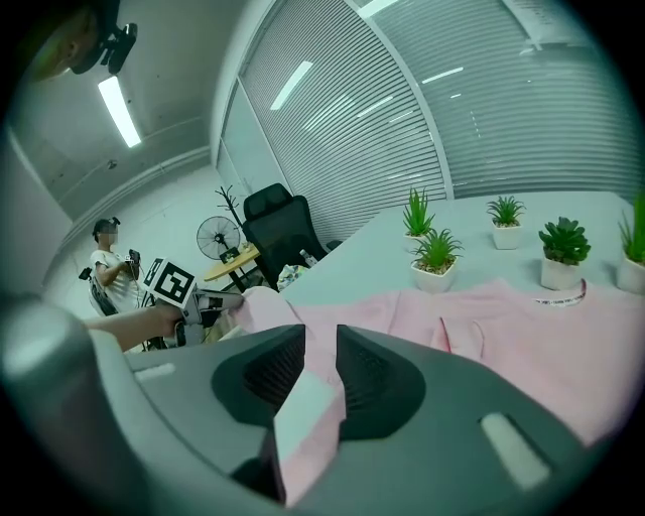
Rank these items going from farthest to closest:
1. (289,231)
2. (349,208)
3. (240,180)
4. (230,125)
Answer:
(240,180) → (230,125) → (289,231) → (349,208)

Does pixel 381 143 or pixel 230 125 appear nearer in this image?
pixel 381 143

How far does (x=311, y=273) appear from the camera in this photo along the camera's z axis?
42.7 cm

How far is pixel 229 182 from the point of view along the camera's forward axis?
2314mm

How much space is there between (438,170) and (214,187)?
3.413m

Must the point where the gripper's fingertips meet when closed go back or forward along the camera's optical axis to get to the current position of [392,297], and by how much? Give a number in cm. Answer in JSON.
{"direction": "forward", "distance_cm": 10.2}

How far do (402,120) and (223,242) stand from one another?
2.703m

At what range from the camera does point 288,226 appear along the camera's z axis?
1.083 meters

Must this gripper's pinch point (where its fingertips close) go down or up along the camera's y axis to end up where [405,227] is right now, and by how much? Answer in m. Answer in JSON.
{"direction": "up", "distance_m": 0.132}

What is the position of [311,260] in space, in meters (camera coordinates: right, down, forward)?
(-0.079, 0.059, 1.109)

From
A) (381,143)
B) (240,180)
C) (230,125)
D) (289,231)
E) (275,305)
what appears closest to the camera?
(275,305)

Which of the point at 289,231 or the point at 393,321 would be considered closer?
the point at 393,321

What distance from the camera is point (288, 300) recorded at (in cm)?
34.6

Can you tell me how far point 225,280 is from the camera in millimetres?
2819

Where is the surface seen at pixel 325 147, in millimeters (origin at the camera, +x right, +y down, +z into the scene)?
(14, -619, 798)

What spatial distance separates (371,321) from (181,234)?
347.9 centimetres

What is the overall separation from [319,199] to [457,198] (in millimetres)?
835

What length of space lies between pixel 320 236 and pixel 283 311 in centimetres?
104.5

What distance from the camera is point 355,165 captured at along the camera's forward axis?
0.746m

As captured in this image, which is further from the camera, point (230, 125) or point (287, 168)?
point (230, 125)

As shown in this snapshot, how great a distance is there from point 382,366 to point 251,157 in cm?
190.3

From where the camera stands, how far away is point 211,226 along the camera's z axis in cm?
215.6

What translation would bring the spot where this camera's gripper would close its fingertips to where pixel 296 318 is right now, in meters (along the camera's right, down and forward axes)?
(-0.042, 0.072, 0.164)

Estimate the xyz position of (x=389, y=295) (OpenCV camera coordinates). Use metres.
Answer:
(0.103, 0.067, 0.219)

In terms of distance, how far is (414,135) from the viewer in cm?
47.7

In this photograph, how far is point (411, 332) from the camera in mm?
152

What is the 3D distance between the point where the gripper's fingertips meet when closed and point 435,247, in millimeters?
185
